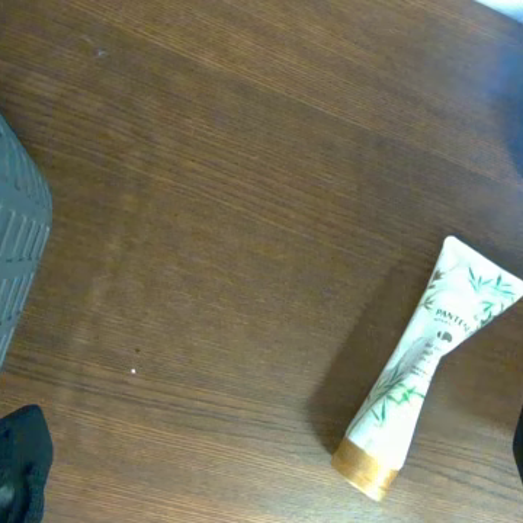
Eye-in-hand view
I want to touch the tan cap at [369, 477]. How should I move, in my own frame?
Right by 0.063 meters; down by 0.226 meters; forward by 0.175 meters
